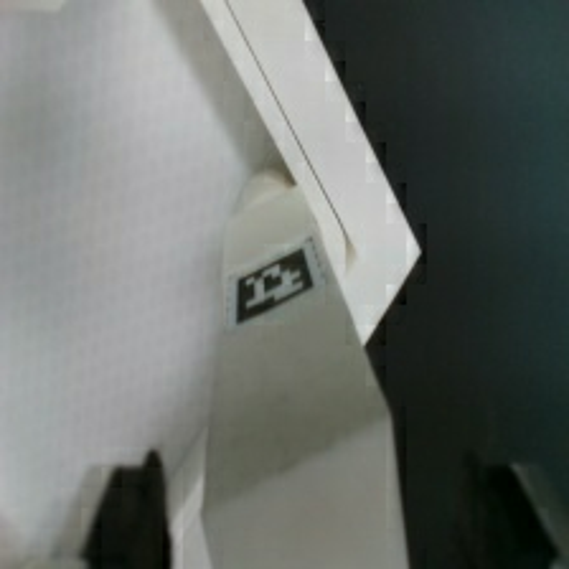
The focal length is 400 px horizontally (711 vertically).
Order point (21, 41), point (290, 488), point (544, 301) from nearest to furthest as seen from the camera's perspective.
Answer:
point (290, 488), point (21, 41), point (544, 301)

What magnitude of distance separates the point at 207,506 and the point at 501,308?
0.198 m

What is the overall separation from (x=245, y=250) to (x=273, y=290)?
3.1 cm

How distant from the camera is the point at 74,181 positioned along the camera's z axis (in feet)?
0.584

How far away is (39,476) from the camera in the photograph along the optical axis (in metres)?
0.202

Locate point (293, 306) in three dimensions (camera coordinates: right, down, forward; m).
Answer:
(0.001, 0.004, 0.101)

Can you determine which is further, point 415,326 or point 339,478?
point 415,326

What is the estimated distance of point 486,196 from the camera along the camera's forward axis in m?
0.205

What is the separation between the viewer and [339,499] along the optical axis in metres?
0.069

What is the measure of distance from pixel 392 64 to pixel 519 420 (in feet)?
0.465

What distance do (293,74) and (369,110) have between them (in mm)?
50

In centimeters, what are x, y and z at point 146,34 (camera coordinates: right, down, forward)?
(-6.0, -5.9, 17.0)

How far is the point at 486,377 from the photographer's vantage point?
0.741 feet

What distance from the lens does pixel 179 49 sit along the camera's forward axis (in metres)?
0.173

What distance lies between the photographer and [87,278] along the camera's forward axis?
186mm

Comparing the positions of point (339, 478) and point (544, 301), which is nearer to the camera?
point (339, 478)

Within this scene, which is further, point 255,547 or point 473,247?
point 473,247

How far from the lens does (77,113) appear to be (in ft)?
0.567

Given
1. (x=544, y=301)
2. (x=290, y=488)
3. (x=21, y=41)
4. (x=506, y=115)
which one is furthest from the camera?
(x=544, y=301)

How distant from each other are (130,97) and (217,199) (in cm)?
4.4

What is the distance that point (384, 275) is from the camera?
17.6cm

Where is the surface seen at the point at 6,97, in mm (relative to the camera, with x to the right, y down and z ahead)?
(-118, -43, 168)

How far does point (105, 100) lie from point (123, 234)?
34 mm
